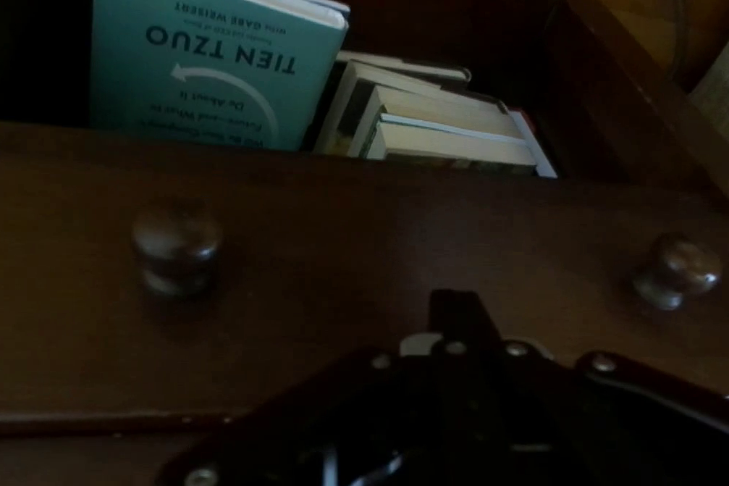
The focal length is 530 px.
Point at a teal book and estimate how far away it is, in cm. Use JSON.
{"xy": [211, 67], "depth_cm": 37.1}
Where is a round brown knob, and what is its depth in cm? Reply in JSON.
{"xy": [680, 270], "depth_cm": 20.4}
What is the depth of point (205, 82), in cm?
37.9
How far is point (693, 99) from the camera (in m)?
0.69
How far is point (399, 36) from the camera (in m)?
0.44
